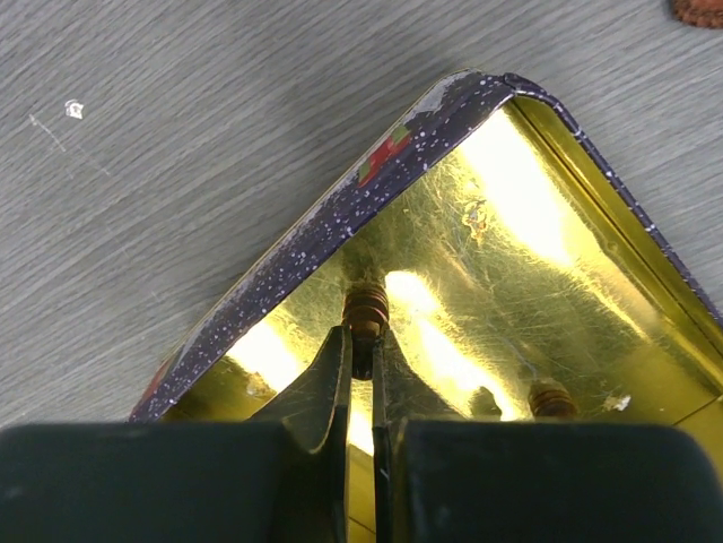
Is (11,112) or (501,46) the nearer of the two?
(501,46)

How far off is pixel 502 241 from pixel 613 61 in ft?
0.24

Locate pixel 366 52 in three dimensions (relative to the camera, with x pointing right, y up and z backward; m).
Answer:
(0.002, 0.078, -0.175)

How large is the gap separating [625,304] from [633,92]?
74 mm

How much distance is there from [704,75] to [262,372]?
19.2 cm

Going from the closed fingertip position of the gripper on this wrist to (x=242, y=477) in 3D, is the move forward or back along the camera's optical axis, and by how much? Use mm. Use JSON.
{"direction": "back", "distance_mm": 117}

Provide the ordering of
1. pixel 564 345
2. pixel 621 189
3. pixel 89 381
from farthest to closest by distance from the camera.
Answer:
pixel 89 381, pixel 564 345, pixel 621 189

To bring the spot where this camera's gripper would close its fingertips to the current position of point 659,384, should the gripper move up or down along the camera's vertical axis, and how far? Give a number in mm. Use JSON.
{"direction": "down", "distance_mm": 23}

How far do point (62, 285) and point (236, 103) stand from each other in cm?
12.1

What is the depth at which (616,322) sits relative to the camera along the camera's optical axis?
173 millimetres

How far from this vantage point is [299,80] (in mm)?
182

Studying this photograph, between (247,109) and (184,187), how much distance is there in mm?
43

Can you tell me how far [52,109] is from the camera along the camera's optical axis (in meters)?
0.20

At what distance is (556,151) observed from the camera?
0.503 feet

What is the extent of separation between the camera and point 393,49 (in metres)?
0.17

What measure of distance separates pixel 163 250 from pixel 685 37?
21.1 cm

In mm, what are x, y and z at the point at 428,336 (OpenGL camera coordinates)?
(25, -24, -182)

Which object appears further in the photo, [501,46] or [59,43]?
[59,43]

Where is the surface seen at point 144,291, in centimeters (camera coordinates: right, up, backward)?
(-9.8, -0.9, -22.1)

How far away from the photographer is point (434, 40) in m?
0.17

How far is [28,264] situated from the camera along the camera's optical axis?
0.23 m

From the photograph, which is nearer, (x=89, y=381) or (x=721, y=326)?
(x=721, y=326)

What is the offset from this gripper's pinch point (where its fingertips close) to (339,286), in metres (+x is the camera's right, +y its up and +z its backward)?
(-0.008, 0.014, -0.027)

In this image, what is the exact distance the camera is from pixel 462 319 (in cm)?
17.8

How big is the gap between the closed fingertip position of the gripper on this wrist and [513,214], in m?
0.06

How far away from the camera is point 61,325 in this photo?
23.4 cm

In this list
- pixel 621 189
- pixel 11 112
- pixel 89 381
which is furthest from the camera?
pixel 89 381
